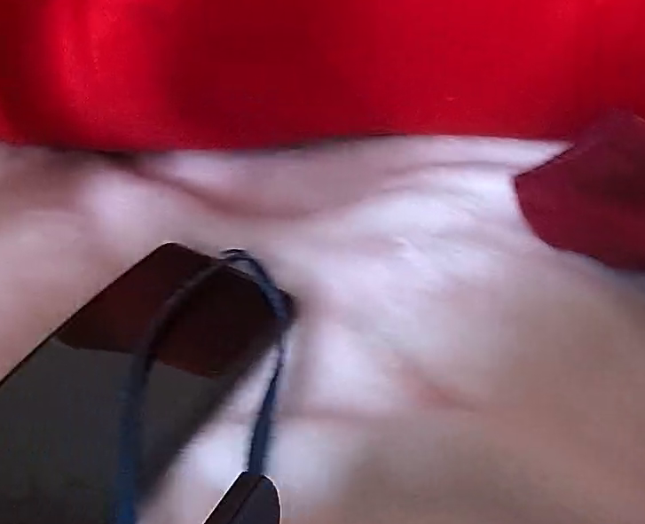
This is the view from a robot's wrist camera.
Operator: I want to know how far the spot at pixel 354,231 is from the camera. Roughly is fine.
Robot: Maybe 23 centimetres.
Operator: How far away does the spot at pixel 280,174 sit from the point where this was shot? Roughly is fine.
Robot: Roughly 27 centimetres.
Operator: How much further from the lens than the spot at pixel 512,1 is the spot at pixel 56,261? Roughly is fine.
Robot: About 3 centimetres further away.
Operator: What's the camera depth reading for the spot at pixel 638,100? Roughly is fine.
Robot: About 22 centimetres from the camera.
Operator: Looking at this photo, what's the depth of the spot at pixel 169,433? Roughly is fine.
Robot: That's 17 centimetres.
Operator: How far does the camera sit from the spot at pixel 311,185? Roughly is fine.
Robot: Somewhere near 26 centimetres.
